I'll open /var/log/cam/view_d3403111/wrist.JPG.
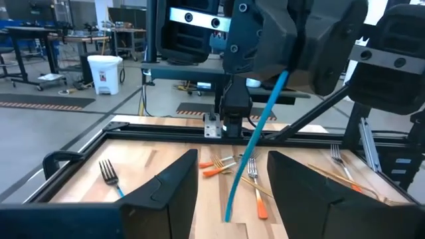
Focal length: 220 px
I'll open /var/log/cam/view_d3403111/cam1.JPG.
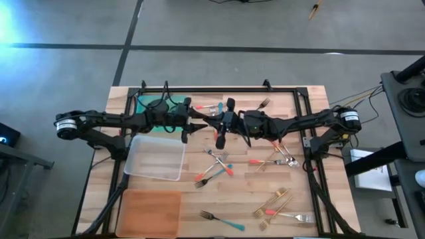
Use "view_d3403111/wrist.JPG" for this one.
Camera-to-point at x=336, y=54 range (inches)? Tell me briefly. Estimated at 4.8 inches.
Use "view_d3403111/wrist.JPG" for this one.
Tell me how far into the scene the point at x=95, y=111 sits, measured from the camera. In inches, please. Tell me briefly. Estimated at 115.5 inches.
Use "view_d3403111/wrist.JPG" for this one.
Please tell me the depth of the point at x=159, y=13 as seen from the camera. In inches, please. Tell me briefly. Maybe 6.0 inches.
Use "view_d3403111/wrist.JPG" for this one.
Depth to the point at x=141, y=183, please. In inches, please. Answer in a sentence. That's 17.8 inches.
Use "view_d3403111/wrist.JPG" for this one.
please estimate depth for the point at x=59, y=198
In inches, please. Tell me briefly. About 15.6 inches.
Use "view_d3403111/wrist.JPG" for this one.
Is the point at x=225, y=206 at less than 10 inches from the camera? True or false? false
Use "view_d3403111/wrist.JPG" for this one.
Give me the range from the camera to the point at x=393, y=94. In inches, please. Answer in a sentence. The depth is 5.7 inches.
